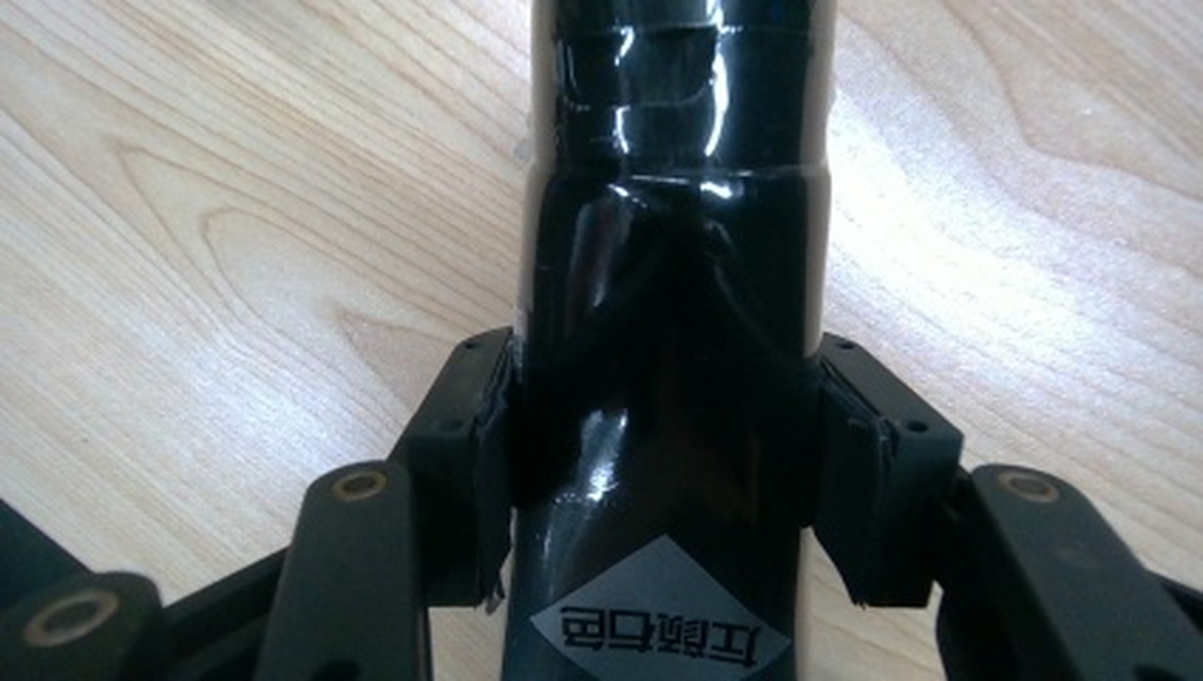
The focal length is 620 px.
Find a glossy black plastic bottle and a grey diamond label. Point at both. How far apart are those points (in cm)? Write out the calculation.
Glossy black plastic bottle: pixel (679, 205), depth ≈ 7.0 cm
Grey diamond label: pixel (653, 622), depth ≈ 7.8 cm
Gap in the image plane ≈ 5.1 cm
Depth gap = 7.8 - 7.0 = 0.8 cm
Straight-line distance = sqrt(gap in the image plane^2 + depth gap^2) = sqrt(5.1^2 + 0.8^2) = 5.2 cm
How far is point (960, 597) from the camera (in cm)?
6.6
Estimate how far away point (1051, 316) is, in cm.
13.3
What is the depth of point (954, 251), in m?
0.134
